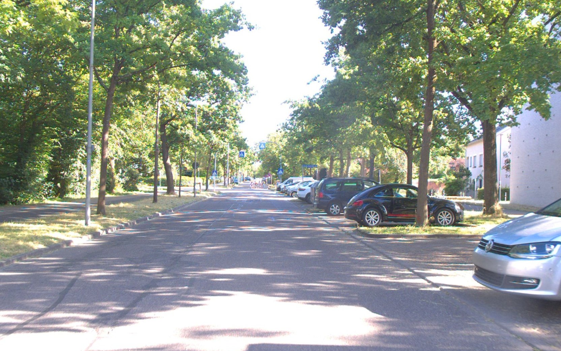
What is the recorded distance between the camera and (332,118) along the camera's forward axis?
31.5 meters

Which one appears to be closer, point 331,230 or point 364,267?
point 364,267

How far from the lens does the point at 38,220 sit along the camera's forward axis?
58.5 ft

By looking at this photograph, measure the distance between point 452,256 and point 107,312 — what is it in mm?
7552

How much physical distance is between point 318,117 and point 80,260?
67.6 ft

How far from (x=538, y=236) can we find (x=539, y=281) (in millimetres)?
491

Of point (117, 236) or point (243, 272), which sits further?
point (117, 236)

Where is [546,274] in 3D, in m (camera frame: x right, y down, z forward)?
(3.00, 1.07, 6.20)

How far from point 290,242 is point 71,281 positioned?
622cm

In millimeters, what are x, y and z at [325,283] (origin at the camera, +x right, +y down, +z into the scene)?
(686, 1555, 8211)

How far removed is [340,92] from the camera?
3126cm

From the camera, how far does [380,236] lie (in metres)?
15.4

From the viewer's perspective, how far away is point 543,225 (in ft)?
21.8

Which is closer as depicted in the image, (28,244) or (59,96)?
(28,244)

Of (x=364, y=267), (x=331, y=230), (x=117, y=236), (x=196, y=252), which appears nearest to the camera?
(x=364, y=267)

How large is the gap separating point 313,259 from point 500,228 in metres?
4.38

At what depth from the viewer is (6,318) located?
6.16 metres

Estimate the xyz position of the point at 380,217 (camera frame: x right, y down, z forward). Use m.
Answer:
(3.48, 1.41, 18.95)

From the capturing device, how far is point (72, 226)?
16239mm

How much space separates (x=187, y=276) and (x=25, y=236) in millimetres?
6148

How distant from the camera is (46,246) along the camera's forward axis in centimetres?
1230

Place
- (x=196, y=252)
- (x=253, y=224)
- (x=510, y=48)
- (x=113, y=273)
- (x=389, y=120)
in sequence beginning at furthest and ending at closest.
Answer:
(x=389, y=120)
(x=253, y=224)
(x=510, y=48)
(x=196, y=252)
(x=113, y=273)

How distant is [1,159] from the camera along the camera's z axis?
92.1ft
